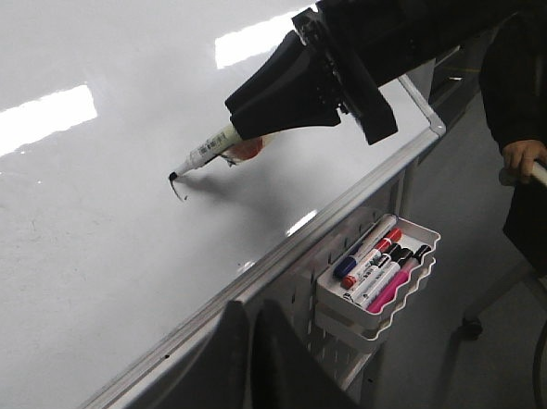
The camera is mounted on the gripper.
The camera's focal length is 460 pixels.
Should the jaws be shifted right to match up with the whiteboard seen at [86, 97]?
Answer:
No.
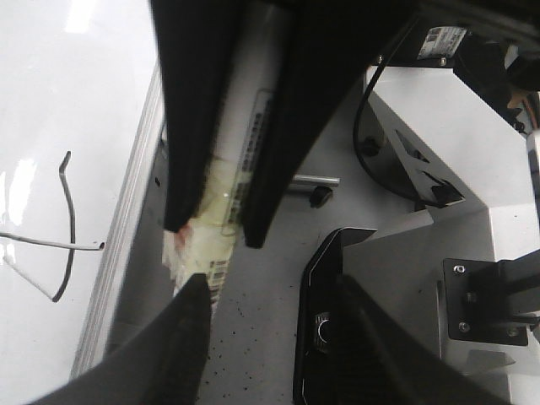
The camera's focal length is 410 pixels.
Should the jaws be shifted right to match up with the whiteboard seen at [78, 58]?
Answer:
No.
